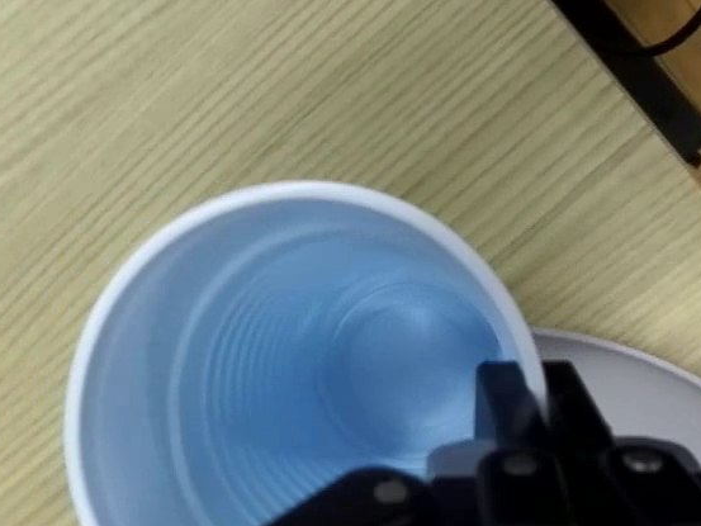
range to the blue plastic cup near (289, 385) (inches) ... 10
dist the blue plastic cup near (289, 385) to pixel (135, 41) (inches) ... 6
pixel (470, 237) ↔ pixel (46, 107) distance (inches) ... 6
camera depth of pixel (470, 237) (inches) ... 12
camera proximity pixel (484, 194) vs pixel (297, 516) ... pixel (297, 516)
